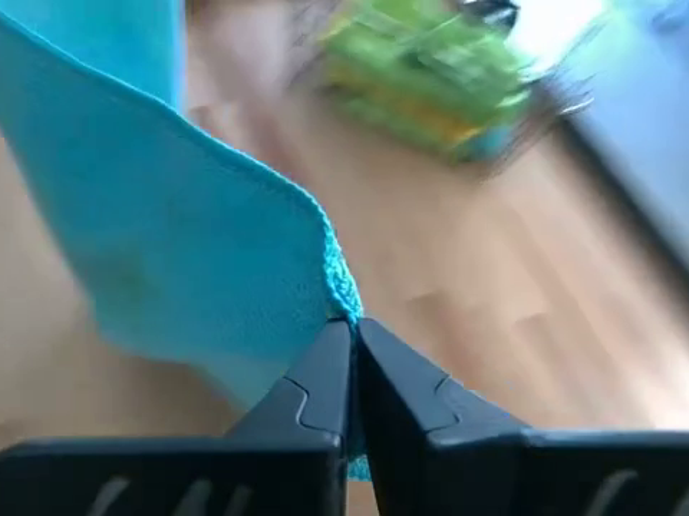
Q: Point x=233, y=30 — depth (centimeters)? Tell me briefly.
A: Close to 53.5 cm.
Q: What is the true 3D distance from point x=642, y=115 to point x=570, y=204 (centimeters)? Tell me briefly.
A: Roughly 209.1 cm in a straight line.
Q: Estimate the true distance between point x=391, y=231 and point x=468, y=252. (Unit: centimeters) Tell me briefly.
A: Straight line: 7.5 cm.
